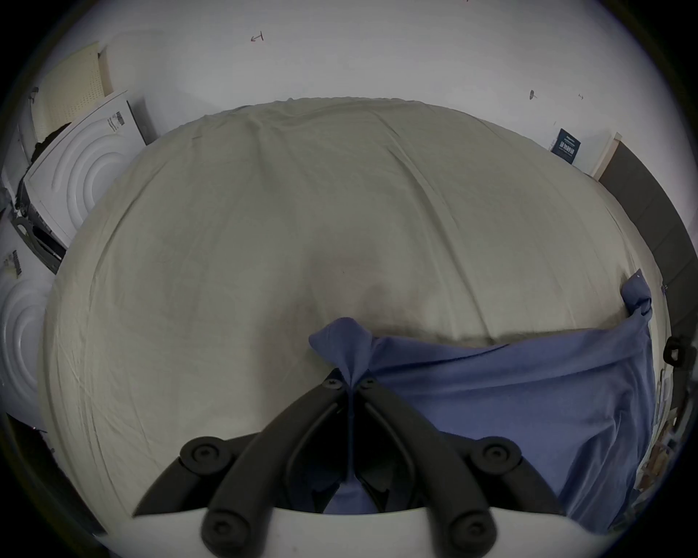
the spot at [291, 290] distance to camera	5.4 inches
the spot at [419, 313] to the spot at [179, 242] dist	8.9 inches
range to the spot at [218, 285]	5.5 inches
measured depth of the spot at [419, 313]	5.1 inches
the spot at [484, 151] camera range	10.8 inches
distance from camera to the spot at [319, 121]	12.0 inches
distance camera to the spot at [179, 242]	6.3 inches
